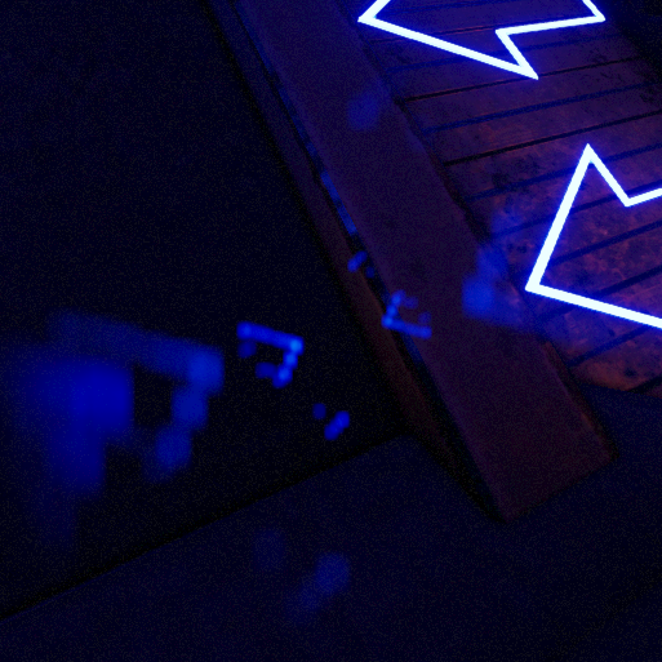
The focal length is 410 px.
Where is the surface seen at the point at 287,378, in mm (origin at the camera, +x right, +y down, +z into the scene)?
(-133, 147, 1276)

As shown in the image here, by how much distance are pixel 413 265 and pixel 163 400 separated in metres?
0.81

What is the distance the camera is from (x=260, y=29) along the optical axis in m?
1.43

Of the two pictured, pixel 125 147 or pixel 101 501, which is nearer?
pixel 101 501

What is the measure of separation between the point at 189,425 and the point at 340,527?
0.51 meters

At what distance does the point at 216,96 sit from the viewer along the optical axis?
165cm

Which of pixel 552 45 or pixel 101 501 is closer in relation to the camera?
pixel 101 501

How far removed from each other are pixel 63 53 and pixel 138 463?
1577mm

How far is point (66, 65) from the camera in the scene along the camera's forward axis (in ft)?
5.26

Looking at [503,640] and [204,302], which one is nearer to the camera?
[503,640]

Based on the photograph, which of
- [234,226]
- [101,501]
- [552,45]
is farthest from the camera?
[552,45]

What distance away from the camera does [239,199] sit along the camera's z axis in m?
1.49

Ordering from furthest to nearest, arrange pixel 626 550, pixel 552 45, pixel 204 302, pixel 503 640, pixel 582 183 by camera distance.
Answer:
pixel 552 45
pixel 582 183
pixel 204 302
pixel 626 550
pixel 503 640

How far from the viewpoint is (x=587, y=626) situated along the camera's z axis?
745 mm

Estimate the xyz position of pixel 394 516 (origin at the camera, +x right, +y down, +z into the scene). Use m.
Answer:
(0.16, 0.46, 1.01)

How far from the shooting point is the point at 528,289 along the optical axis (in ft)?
4.78

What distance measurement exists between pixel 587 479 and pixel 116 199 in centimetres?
164

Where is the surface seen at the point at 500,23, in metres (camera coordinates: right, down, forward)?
(0.85, -1.54, 2.04)

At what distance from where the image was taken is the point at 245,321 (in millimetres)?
1325

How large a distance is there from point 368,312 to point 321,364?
222mm

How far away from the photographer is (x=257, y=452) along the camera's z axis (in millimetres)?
1186

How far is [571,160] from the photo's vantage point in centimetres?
174

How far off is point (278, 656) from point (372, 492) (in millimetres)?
404
